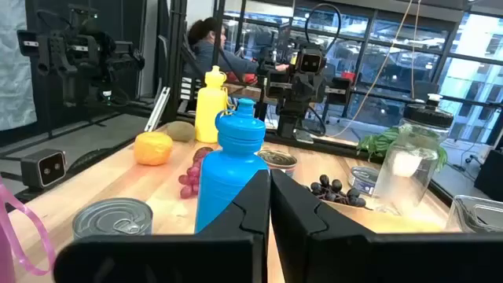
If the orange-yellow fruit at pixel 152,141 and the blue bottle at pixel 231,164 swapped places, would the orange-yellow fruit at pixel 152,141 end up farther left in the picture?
No.
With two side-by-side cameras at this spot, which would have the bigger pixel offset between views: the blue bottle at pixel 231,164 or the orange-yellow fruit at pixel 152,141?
The blue bottle.
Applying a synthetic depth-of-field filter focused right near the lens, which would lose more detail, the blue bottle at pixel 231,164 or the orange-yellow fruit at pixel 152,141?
The orange-yellow fruit.
